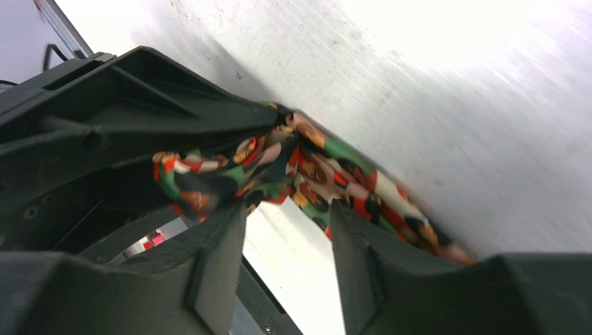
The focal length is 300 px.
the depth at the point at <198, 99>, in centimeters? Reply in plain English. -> Measured from the camera, the point at <198, 99> is 14.9 cm away.
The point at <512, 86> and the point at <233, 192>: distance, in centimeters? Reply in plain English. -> Taking depth into account, the point at <512, 86> and the point at <233, 192> are 10.0 cm apart.
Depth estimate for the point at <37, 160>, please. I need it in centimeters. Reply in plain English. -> The point at <37, 160> is at a depth of 10.2 cm.
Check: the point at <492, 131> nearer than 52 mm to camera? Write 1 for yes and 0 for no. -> 0
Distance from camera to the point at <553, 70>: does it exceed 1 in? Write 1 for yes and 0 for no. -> 1
